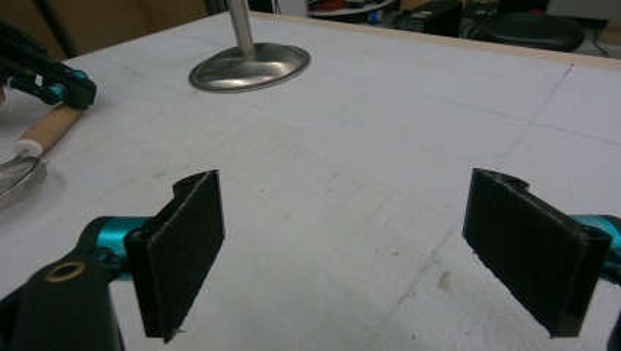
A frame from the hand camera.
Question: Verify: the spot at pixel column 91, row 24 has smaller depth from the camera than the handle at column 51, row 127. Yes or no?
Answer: no

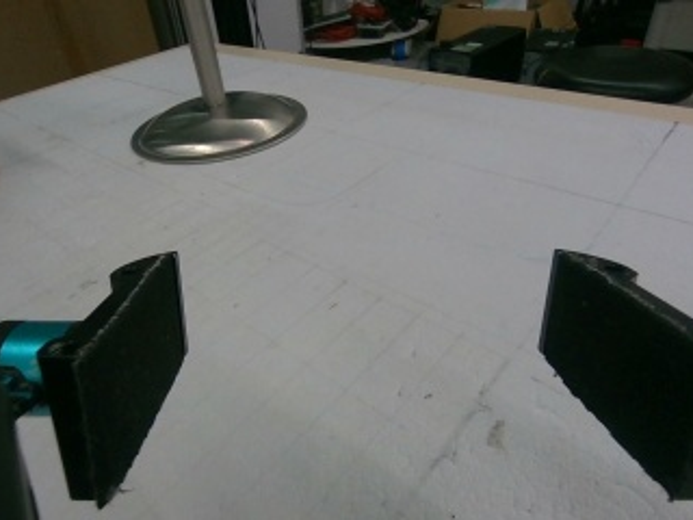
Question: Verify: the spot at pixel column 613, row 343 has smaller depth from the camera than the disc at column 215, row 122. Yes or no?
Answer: yes

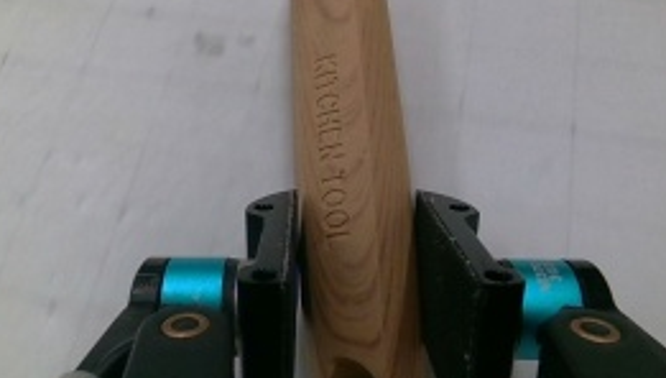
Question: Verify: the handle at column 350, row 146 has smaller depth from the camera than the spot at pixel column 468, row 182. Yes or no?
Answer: yes

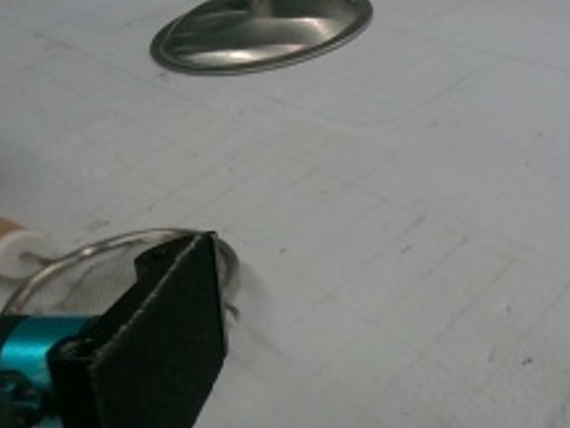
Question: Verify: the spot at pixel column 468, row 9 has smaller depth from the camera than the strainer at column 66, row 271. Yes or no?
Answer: no

